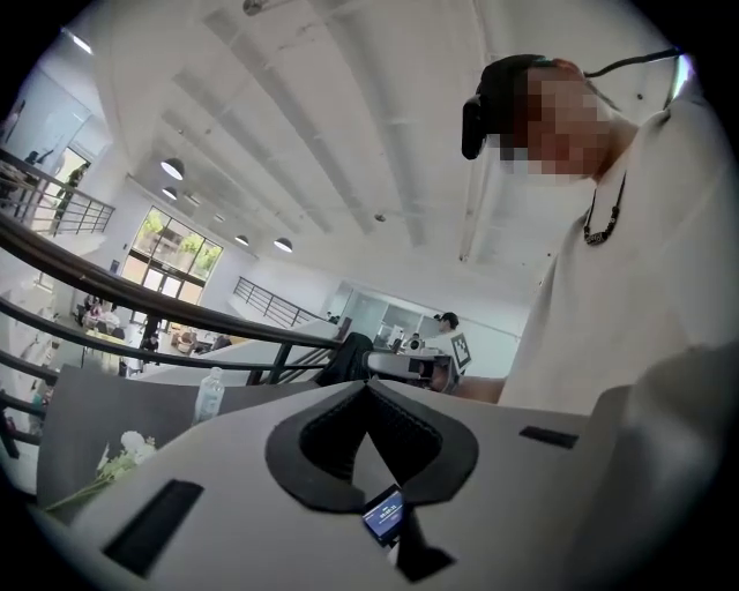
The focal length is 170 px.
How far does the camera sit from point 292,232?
19.309 feet

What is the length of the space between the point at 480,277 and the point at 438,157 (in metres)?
2.51

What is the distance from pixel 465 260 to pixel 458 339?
381.1 centimetres

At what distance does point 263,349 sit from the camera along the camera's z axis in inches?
89.82

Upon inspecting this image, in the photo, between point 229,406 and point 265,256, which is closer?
point 229,406

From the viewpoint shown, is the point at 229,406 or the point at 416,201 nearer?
the point at 229,406

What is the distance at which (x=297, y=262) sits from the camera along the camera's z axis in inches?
227.99

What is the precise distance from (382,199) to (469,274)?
2412 millimetres

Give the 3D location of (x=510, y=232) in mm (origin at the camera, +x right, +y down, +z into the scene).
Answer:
(2393, -1036, 2302)

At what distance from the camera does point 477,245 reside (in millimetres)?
2886

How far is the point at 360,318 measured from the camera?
18.805ft

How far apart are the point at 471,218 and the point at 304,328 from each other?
3298 millimetres

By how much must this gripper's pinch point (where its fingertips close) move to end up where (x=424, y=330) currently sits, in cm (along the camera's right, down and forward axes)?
(171.6, 98.6, 481.7)

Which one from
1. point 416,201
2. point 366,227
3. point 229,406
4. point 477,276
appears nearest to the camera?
point 229,406

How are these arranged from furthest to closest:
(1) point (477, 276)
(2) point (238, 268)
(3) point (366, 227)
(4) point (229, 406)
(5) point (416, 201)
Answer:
(2) point (238, 268)
(3) point (366, 227)
(1) point (477, 276)
(5) point (416, 201)
(4) point (229, 406)

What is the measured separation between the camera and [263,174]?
3.41 metres

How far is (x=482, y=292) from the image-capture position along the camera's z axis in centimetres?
322.1

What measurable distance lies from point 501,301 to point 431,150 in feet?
9.85

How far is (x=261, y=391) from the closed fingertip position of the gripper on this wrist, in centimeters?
84.1

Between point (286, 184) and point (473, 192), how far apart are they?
3.98 metres

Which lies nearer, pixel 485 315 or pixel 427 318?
pixel 485 315

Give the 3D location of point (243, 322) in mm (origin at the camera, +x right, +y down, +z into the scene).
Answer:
(-550, 123, 690)

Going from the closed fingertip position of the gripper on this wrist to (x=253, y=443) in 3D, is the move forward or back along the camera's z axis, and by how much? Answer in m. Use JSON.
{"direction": "back", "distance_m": 0.064}

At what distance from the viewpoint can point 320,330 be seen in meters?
3.35

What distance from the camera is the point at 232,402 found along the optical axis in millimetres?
498

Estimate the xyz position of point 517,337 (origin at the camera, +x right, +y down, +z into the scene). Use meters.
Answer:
(2.922, 0.813, 2.686)

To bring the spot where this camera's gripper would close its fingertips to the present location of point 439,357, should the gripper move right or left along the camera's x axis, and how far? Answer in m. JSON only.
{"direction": "right", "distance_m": 0.101}
